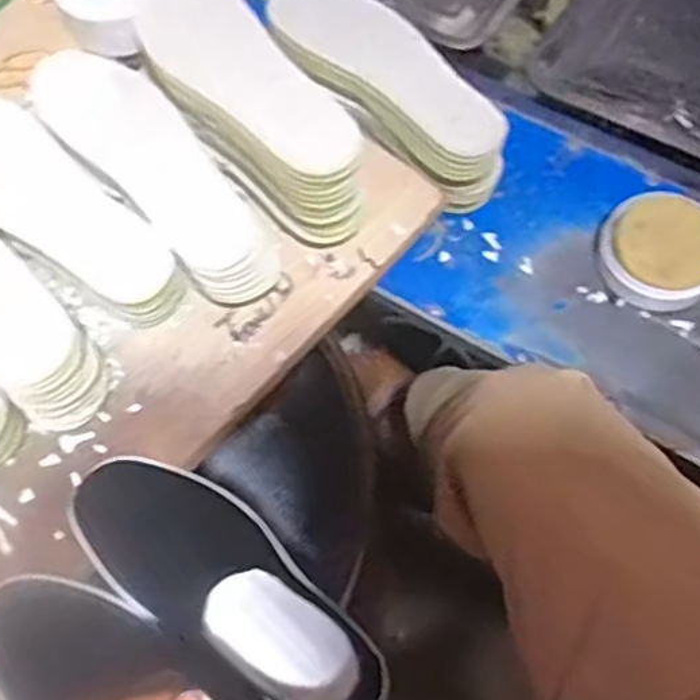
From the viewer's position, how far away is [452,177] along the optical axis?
0.71 metres

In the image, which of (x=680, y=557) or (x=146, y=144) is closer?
(x=680, y=557)

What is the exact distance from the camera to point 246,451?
106.4cm

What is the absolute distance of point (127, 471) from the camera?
22.93 inches

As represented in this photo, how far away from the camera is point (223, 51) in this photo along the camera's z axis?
690 mm

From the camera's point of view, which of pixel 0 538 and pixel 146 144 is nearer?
pixel 0 538

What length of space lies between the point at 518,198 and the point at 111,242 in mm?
384

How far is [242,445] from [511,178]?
0.50 metres

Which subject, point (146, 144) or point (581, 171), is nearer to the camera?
point (146, 144)

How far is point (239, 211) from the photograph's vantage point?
0.65m

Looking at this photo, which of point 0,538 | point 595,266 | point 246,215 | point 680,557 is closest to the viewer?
point 680,557

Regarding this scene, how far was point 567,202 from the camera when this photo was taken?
2.553 ft

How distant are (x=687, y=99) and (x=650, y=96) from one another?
0.03 metres

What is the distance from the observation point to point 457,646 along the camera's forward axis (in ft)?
3.62

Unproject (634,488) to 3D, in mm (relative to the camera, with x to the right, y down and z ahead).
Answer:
(196, 96, 544)

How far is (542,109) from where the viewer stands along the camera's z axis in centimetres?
80.4

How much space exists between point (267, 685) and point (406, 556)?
55.9 centimetres

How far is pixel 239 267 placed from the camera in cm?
63.6

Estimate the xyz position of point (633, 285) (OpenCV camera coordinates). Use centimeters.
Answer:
(24.7, -5.6, 69.7)

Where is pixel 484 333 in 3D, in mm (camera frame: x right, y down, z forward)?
(119, -14, 705)

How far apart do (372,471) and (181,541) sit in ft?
1.69

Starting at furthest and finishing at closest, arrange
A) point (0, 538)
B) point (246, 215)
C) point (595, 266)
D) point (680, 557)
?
point (595, 266) → point (246, 215) → point (0, 538) → point (680, 557)

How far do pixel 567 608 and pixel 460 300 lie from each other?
29.0 centimetres
